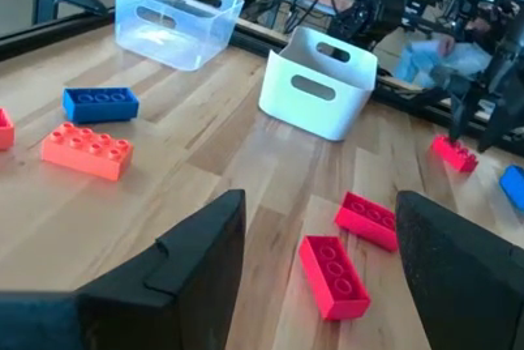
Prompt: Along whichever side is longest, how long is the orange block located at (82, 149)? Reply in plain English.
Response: Taking its longest dimension, the orange block located at (82, 149) measures about 0.066 m.

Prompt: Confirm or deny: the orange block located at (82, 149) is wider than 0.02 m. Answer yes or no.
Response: Yes.

